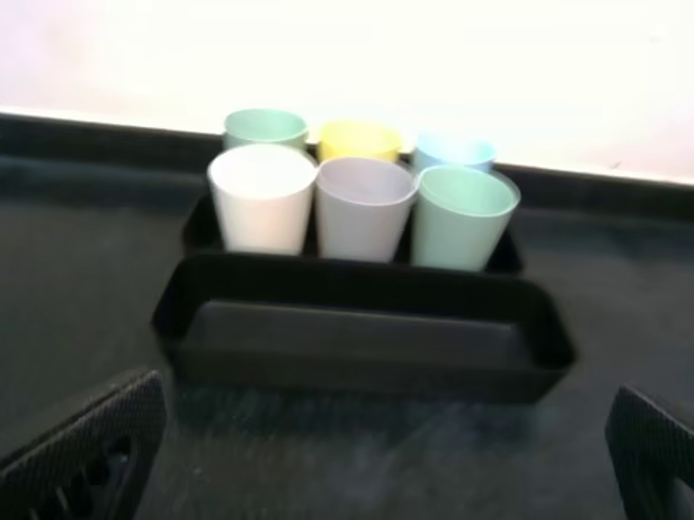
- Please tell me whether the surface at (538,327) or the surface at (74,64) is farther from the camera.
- The surface at (74,64)
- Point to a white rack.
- Not found
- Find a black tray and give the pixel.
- (357,340)
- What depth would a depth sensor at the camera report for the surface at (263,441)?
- 26.8 centimetres
